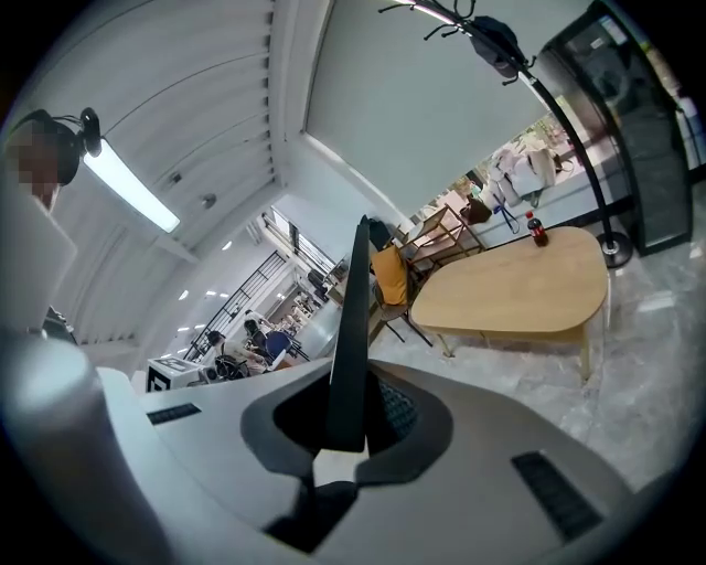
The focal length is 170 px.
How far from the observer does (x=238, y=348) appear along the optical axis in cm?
172.1

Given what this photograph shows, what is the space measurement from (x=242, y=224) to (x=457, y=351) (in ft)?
10.30

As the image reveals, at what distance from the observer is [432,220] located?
51.60 inches

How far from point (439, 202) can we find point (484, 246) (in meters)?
0.81

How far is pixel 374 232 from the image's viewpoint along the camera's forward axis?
2.06 m

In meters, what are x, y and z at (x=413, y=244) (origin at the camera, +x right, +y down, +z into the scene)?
(0.681, -0.405, 1.849)

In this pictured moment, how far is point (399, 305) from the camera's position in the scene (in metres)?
1.39

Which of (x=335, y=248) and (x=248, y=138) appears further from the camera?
(x=335, y=248)

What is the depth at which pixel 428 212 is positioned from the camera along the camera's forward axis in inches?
77.96

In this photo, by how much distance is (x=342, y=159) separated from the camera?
1840mm

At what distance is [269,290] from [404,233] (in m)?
3.75

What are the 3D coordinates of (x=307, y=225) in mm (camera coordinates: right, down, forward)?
(-1032, -1183, 3502)

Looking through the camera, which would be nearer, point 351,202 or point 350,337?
point 350,337

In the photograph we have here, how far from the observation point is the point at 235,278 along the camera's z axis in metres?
4.00

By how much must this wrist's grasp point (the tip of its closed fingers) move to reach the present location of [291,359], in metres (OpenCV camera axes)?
(-0.893, 1.098, 2.087)

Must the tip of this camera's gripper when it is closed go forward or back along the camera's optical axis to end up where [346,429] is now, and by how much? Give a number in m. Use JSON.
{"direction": "back", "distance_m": 0.047}

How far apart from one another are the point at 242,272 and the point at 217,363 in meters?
3.24

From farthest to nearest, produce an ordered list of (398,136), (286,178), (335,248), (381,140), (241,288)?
1. (241,288)
2. (335,248)
3. (286,178)
4. (381,140)
5. (398,136)

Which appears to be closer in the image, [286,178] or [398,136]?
[398,136]

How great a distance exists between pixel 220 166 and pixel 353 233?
81.65 inches

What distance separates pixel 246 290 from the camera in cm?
405.6

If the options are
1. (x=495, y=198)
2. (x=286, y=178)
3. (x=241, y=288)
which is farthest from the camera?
(x=241, y=288)

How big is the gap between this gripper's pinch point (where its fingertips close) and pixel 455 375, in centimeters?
116.4

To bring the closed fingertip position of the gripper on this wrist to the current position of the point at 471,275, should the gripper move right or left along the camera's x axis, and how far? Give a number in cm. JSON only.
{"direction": "right", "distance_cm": 63.4}

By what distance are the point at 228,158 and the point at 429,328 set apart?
267.3 centimetres

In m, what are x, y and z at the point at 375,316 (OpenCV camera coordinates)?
(0.290, 0.498, 2.221)

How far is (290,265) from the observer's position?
445.9cm
